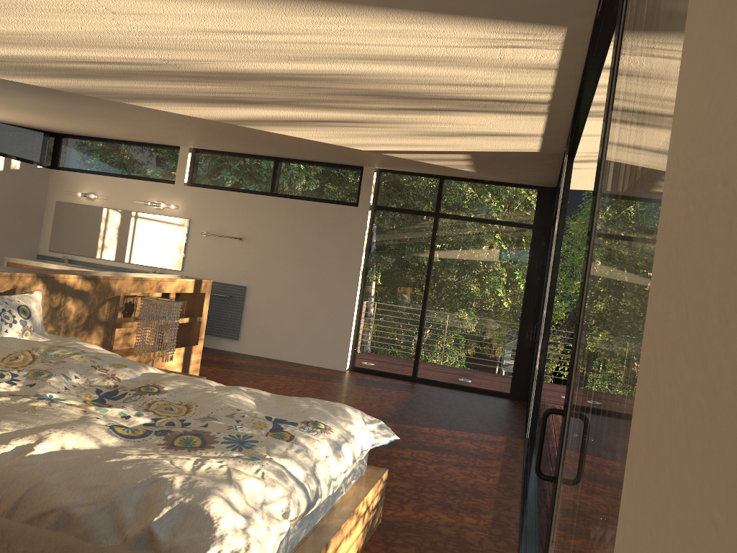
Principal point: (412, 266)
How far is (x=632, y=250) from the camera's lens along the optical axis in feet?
2.60

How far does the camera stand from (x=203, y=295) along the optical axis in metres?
5.39

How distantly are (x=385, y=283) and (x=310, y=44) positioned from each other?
15.8 feet

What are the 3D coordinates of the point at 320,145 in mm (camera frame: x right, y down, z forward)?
(-781, -1026, 5387)

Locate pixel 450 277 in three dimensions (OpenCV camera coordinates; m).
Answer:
(0.44, 0.13, 7.54)

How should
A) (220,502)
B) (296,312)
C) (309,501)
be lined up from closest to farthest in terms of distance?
(220,502) → (309,501) → (296,312)

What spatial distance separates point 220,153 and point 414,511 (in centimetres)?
598

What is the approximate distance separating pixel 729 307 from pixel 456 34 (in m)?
2.88

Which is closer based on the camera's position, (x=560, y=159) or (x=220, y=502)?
(x=220, y=502)

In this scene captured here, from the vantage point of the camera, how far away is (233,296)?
25.9ft

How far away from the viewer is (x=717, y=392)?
10.6 inches

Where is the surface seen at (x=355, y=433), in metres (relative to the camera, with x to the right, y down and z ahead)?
(-0.26, 0.74, 2.81)

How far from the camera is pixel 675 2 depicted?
0.73m

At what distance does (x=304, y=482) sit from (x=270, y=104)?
2608mm

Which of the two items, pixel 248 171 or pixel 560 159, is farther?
pixel 248 171

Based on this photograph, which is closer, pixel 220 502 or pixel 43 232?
pixel 220 502

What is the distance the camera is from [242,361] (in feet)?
23.9

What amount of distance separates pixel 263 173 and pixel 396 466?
4900mm

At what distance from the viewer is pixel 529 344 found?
24.1 ft

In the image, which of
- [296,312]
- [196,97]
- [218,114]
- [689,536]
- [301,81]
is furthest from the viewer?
[296,312]

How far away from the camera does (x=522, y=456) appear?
4865 mm

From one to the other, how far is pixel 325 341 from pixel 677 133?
7.42 m

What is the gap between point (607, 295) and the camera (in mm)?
1001
